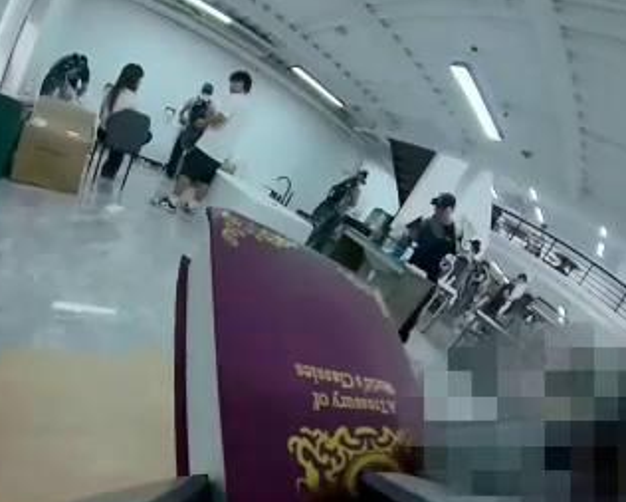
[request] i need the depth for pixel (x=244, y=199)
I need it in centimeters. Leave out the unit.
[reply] 259.8
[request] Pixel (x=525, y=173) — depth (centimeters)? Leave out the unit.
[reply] 367.0
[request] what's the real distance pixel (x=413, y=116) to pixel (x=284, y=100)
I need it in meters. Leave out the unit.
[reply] 2.168
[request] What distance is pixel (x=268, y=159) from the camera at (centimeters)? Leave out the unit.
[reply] 557.8
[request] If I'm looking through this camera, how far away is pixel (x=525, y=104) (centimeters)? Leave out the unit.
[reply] 279.8
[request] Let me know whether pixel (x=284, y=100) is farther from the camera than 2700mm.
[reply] yep
